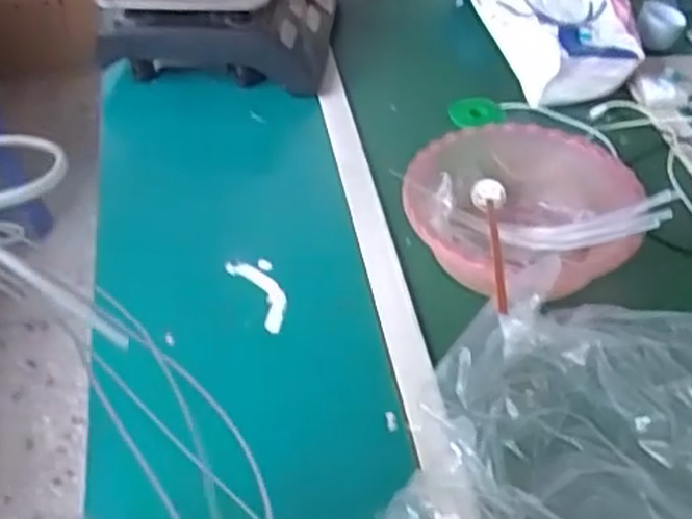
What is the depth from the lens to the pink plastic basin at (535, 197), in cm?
91.1
